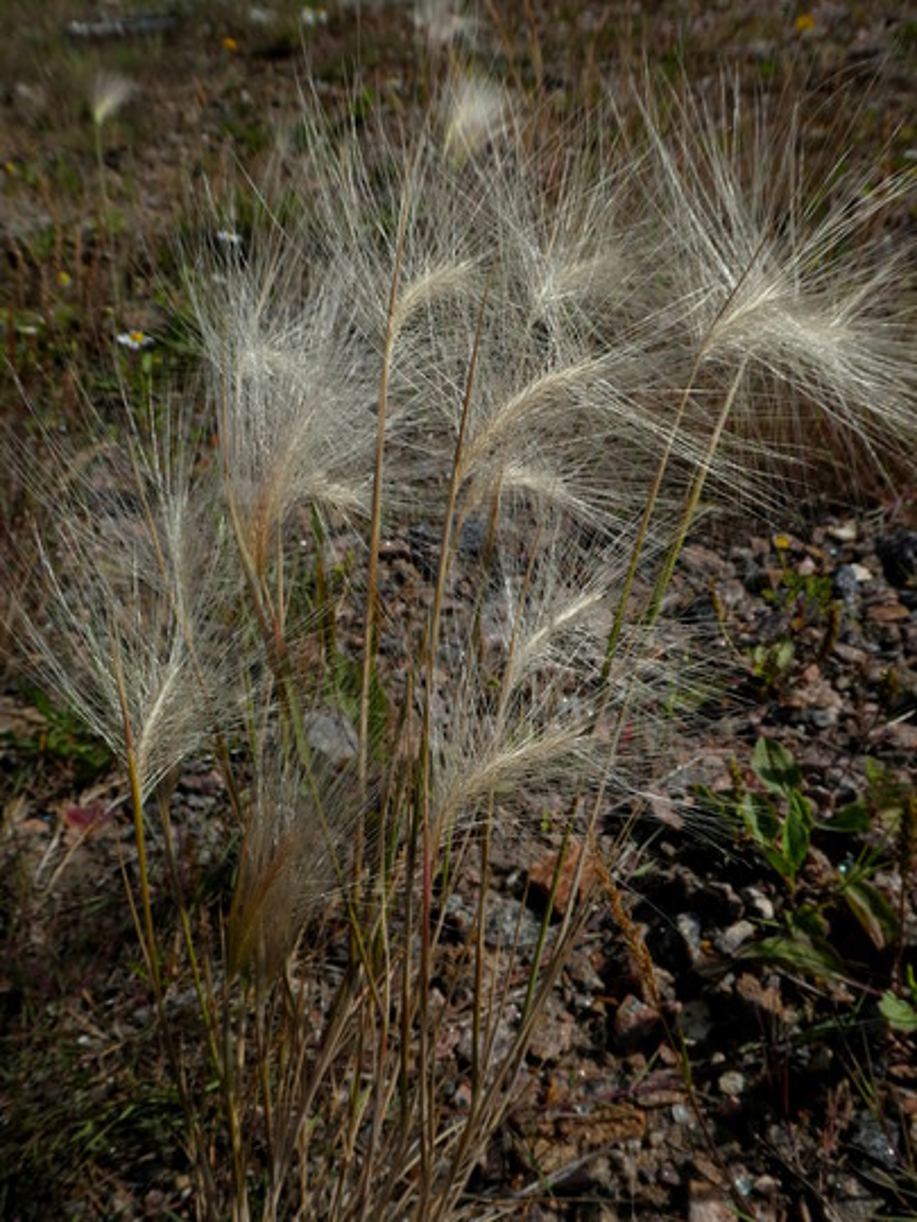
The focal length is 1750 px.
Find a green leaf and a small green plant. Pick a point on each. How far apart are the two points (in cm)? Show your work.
Green leaf: pixel (798, 956), depth ≈ 85.2 cm
Small green plant: pixel (791, 856), depth ≈ 88.5 cm
Gap in the image plane ≈ 4.4 cm
Depth gap = 88.5 - 85.2 = 3.3 cm
Distance = sqrt(gap in the image plane^2 + depth gap^2) = sqrt(4.4^2 + 3.3^2) = 5.5 cm
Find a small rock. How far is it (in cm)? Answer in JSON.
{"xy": [564, 876], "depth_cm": 92.1}
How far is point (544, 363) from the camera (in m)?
0.736
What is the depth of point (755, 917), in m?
0.884
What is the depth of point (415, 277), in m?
0.743
